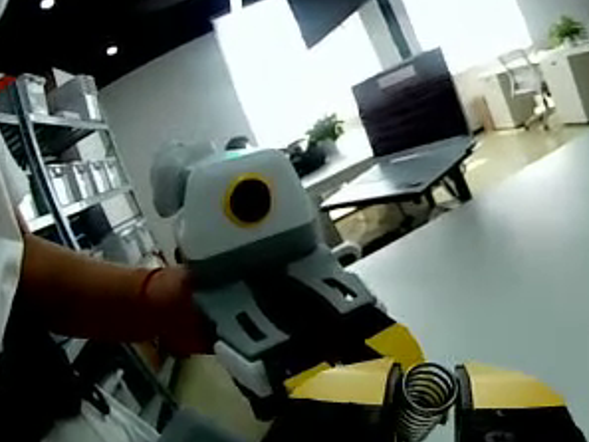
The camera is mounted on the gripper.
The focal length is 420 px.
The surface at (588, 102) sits 3.036 metres from the camera.
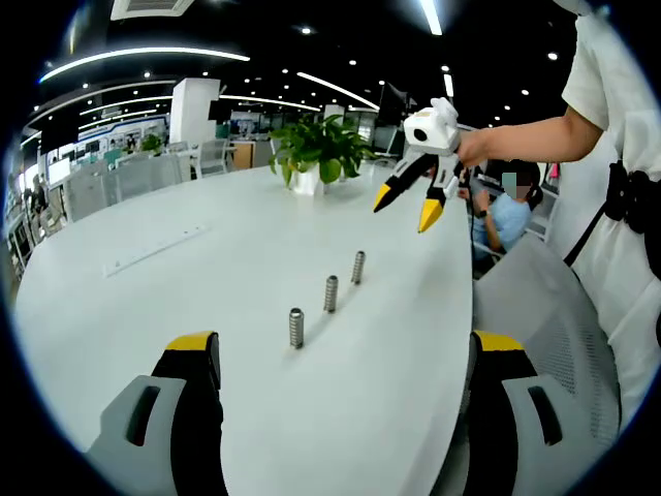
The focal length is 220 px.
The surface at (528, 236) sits 0.285 metres from the camera.
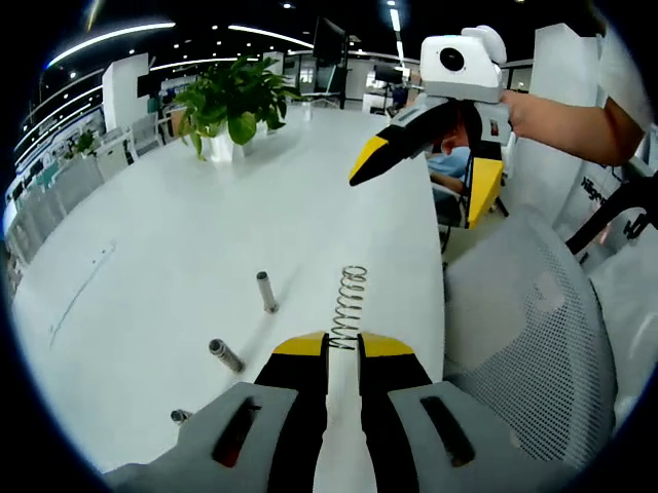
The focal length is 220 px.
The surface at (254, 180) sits 0.463 metres from the camera.
